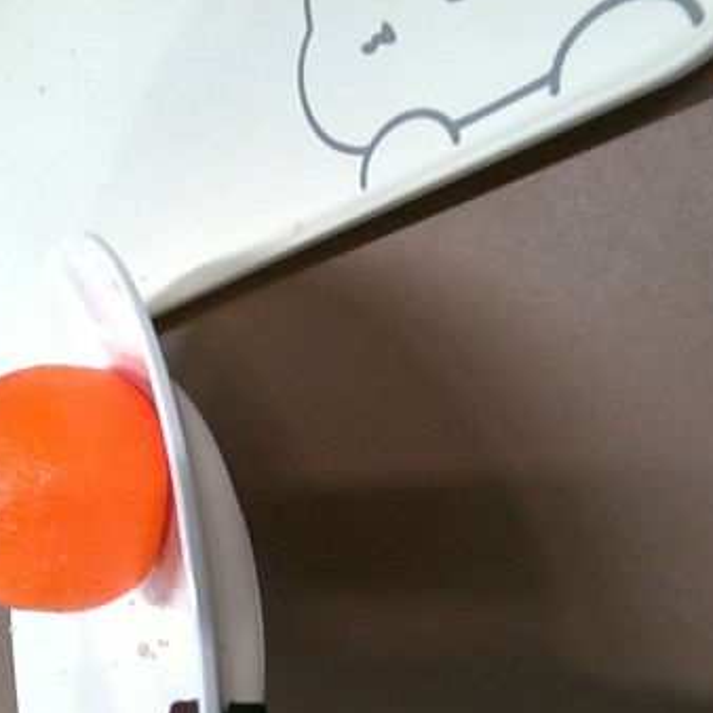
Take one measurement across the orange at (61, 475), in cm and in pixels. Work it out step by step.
Physical size ~ 6.6 cm
Endpoints: (61, 365), (61, 610)
Size in pixels = 610 - 365 = 245 px
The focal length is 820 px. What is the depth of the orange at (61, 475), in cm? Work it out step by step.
Depth = focal length * physical size / size in pixels = 820 * 6.6 / 245 = 22.1 cm
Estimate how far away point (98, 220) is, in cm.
30.7
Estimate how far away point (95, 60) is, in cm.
29.4
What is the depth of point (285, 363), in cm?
25.4
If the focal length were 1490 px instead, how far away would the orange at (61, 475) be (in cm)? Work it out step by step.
Depth = focal length * physical size / size in pixels = 1490 * 6.6 / 245 = 40.1 cm
